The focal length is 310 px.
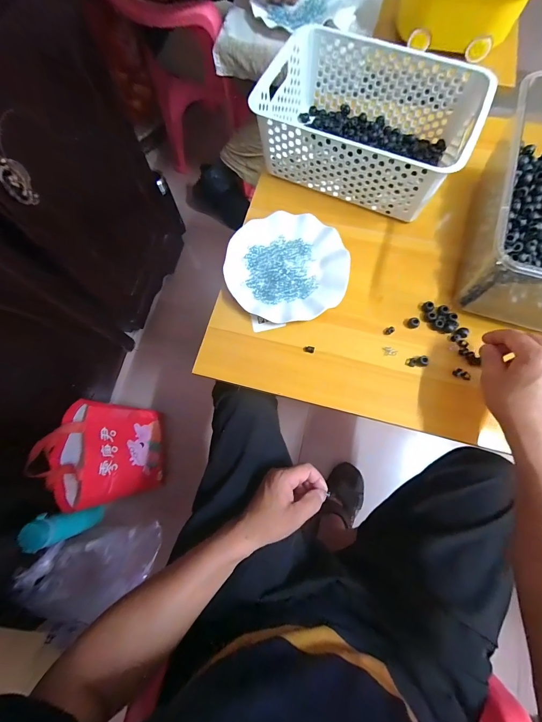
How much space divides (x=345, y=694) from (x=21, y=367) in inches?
30.87

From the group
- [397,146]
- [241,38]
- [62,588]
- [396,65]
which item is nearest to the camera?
[396,65]

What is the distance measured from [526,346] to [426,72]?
443mm

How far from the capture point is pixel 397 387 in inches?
16.93

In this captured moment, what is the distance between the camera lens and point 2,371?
2.042 feet

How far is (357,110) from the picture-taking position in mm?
543

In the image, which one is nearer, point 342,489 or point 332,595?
point 332,595

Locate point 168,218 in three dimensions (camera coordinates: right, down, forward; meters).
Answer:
(-0.309, -0.430, 0.924)

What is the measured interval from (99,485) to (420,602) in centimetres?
62.7

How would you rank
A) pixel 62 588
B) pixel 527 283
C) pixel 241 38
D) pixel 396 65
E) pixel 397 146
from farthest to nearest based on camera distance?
pixel 62 588, pixel 241 38, pixel 397 146, pixel 396 65, pixel 527 283

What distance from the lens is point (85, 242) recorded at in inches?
27.65

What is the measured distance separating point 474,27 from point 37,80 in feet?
2.48

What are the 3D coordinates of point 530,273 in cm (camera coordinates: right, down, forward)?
(26.7, -9.0, 31.6)

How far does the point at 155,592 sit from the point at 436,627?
36.3 centimetres

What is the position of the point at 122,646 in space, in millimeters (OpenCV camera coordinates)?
(-152, 291, 314)

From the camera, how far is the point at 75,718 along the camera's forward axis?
0.28 metres

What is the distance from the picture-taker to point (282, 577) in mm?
419

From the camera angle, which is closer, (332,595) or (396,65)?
(332,595)

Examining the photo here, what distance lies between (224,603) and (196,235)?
1149 millimetres

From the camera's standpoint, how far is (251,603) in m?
0.39

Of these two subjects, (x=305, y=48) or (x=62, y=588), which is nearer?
(x=305, y=48)

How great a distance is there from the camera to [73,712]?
0.916 feet

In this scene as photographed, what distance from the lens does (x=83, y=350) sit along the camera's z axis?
838 millimetres
